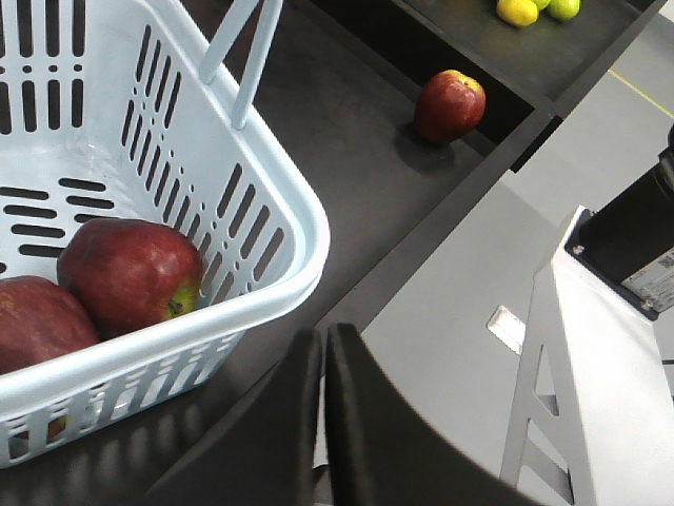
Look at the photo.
Input: Quick one: depth of point (68, 250) in cm? Roughly is fine. Reply in plain English.
Output: I'd estimate 31 centimetres.
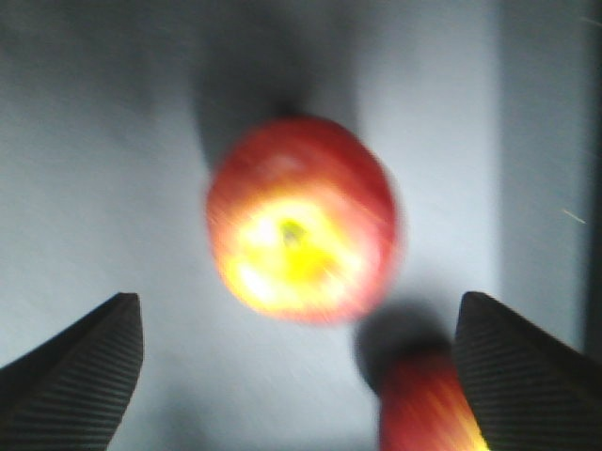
Input: Quick one: depth of point (443, 430) in cm? Roughly is fine. Reply in plain English.
Output: I'd estimate 19 centimetres.
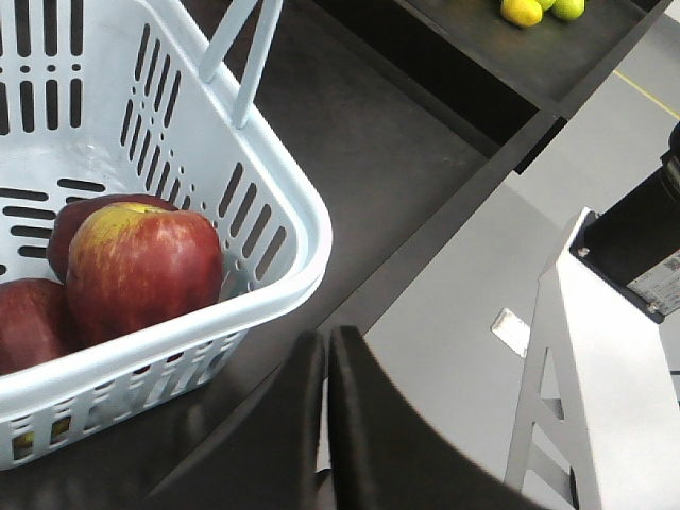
Input: Quick one: depth of point (394, 168) in cm? Roughly is fine. Reply in plain English.
Output: I'd estimate 59 centimetres.
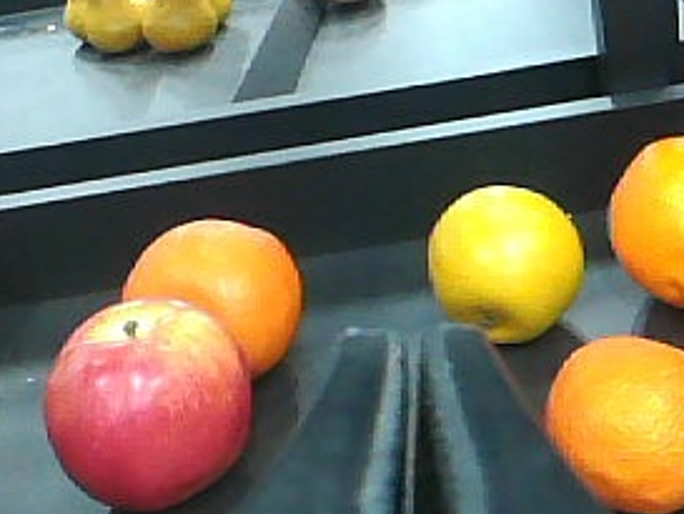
Input: Quick one: depth of point (254, 219) in cm? Roughly is fine. Reply in plain English.
Output: I'd estimate 80 centimetres.
